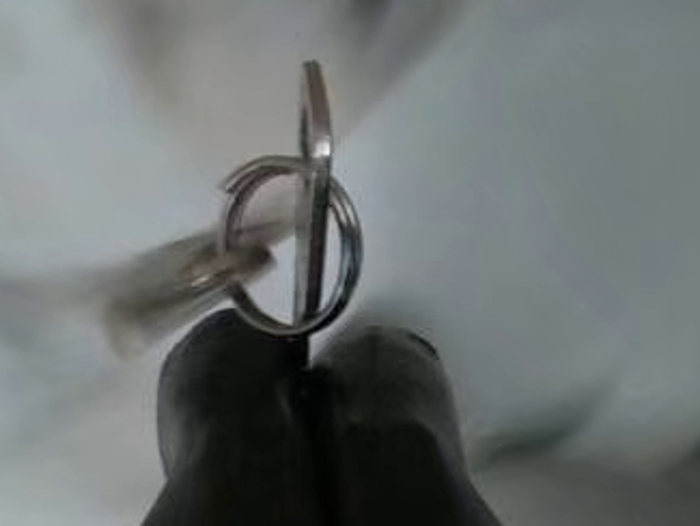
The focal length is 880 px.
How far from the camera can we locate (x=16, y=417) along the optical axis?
2.085 ft

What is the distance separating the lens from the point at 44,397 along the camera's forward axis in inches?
24.92

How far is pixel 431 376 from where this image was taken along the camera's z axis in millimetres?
86

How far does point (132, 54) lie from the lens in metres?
0.62

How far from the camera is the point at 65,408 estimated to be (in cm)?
63.2

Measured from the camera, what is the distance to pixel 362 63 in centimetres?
64.7

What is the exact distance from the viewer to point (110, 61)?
0.62 meters

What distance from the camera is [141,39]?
62.3 cm
